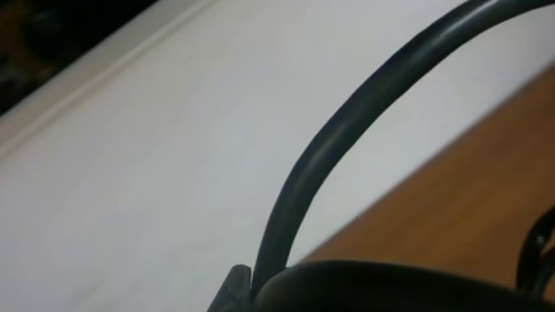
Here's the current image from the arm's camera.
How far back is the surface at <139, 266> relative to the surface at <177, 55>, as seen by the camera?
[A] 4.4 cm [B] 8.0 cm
B
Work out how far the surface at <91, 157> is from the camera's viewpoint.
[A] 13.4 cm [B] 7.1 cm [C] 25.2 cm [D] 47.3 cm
D
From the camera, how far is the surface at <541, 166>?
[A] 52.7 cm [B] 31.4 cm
A
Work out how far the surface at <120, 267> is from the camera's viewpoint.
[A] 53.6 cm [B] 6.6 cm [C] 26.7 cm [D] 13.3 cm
A
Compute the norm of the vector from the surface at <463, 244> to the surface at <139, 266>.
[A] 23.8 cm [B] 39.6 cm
B
